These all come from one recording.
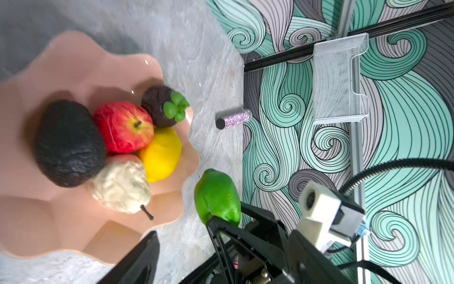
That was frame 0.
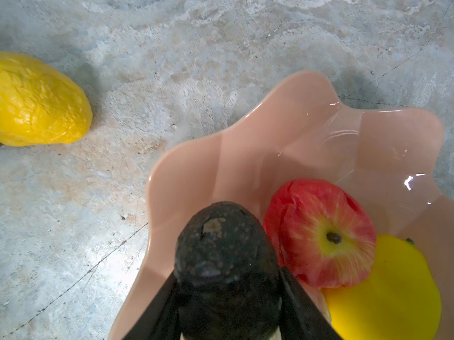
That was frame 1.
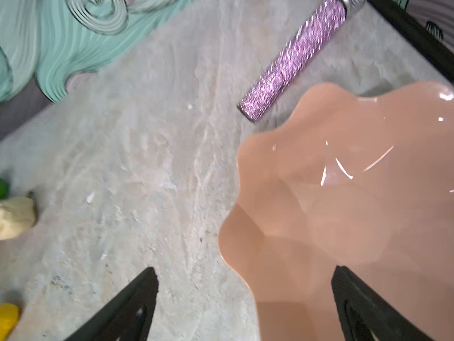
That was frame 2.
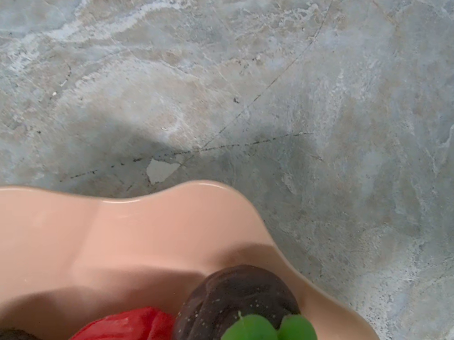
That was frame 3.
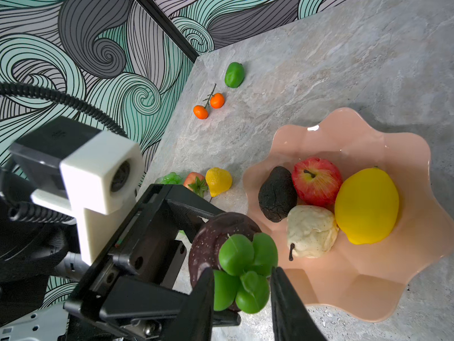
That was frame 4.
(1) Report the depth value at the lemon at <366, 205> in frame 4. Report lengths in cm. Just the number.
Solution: 20.1
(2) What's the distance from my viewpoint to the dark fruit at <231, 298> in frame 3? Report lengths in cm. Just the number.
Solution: 11.5
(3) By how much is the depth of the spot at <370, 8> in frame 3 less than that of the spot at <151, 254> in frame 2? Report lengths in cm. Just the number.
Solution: 6.8
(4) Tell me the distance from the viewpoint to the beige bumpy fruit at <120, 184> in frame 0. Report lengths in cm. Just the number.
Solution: 18.2
